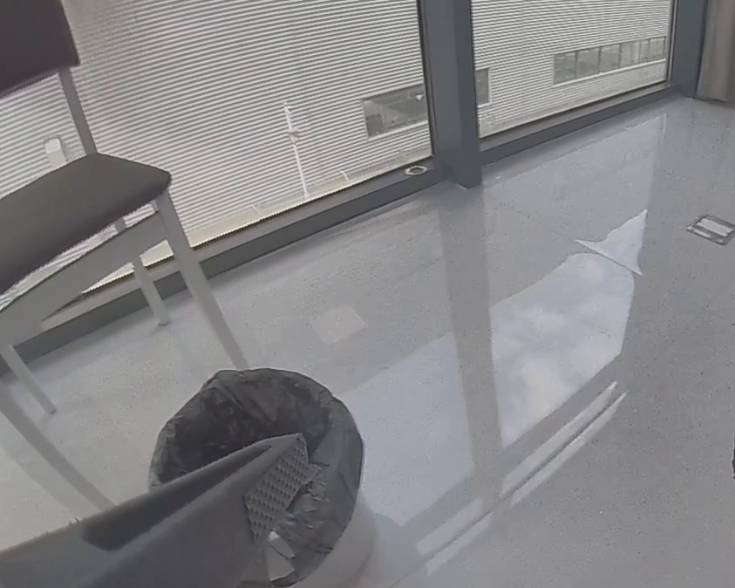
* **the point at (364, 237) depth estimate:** 48in
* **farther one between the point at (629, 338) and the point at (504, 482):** the point at (629, 338)
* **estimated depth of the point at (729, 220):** 37in
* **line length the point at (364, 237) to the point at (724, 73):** 74in
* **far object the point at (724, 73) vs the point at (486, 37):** the point at (724, 73)
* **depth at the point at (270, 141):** 47in
